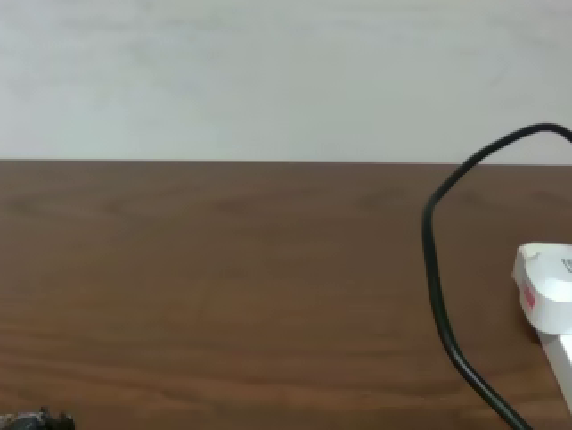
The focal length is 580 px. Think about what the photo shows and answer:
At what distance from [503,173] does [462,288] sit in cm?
21.5

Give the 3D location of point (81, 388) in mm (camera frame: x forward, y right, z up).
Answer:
(348, -120, -103)

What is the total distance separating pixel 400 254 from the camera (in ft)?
1.497

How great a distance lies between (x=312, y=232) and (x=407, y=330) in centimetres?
14.7

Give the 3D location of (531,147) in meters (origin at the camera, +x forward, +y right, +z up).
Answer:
(0.591, 0.260, 0.071)

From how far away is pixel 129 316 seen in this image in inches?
15.96

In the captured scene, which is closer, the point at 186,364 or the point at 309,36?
the point at 186,364

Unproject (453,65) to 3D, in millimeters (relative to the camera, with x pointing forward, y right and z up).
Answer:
(564, 166, 146)

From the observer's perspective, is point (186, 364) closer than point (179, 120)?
Yes

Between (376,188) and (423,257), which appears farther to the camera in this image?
(376,188)

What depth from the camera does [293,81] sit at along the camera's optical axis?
1.943 feet

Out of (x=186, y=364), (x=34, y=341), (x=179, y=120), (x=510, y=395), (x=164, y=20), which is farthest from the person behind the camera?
(x=179, y=120)

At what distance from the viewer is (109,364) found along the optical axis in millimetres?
364

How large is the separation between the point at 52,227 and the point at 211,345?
0.762 ft

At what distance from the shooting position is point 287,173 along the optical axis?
603 millimetres

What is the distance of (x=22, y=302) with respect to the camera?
429mm

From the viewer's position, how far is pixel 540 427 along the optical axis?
11.56 inches

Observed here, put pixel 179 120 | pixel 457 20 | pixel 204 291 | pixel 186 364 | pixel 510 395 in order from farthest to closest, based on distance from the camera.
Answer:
pixel 179 120 > pixel 457 20 > pixel 204 291 > pixel 186 364 > pixel 510 395

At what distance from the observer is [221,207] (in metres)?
0.545

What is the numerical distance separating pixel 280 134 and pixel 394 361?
331mm

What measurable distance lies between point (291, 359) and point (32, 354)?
165 mm

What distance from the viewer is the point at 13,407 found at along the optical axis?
337 mm

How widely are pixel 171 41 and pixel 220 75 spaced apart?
5.5cm
